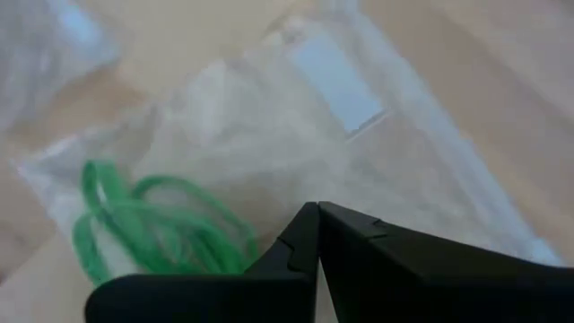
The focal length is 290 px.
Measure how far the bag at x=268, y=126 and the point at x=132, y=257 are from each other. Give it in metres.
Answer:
Approx. 0.074 meters.
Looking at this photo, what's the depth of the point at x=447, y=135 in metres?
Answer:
Approx. 0.139 meters.
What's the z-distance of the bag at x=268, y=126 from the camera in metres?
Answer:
Approx. 0.128 meters.
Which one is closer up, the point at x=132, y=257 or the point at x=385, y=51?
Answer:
The point at x=132, y=257.
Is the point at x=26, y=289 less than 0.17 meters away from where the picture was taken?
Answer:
Yes.
